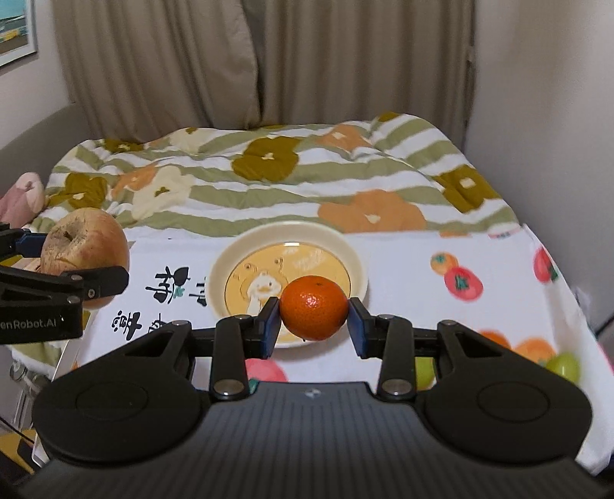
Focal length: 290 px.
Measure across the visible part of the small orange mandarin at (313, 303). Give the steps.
True size ≈ 3.2 cm
Edge pixels: (313, 275), (313, 341)
Apparent size = 341 - 275 = 66 px
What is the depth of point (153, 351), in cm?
7.5
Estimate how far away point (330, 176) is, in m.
0.86
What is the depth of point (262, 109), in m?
1.20
